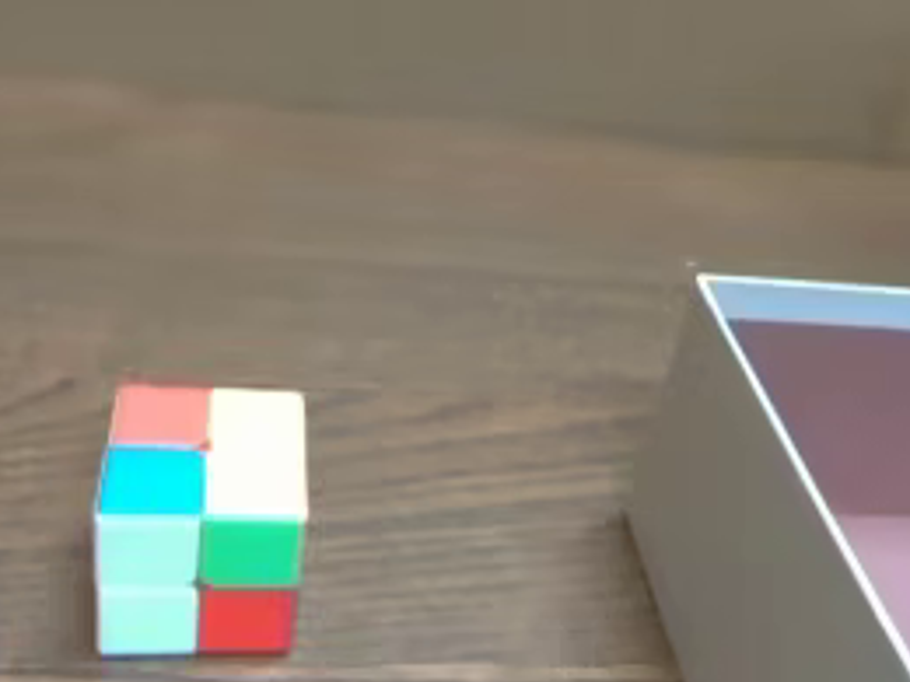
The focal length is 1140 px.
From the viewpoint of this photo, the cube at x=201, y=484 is 10.9 inches away.
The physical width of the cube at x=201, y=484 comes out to 1.9 inches.
